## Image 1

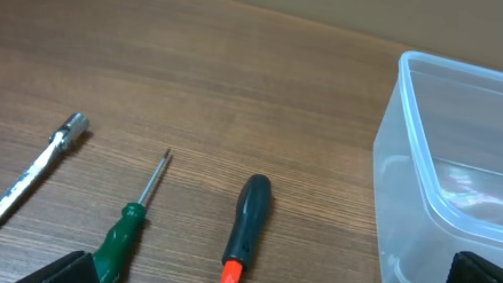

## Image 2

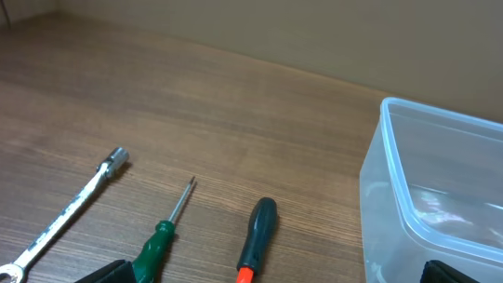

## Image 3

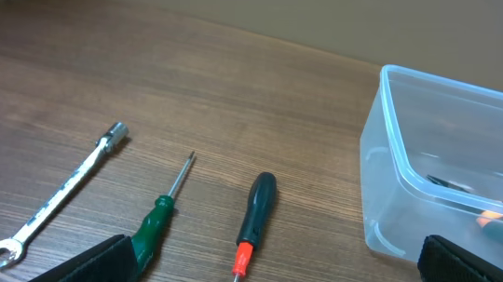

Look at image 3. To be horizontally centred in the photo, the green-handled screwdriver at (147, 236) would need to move right.
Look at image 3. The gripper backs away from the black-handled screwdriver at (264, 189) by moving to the right.
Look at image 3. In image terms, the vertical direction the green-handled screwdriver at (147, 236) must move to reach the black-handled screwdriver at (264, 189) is up.
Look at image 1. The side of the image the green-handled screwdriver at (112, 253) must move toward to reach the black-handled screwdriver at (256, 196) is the right.
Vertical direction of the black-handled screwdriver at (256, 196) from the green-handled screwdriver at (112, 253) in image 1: up
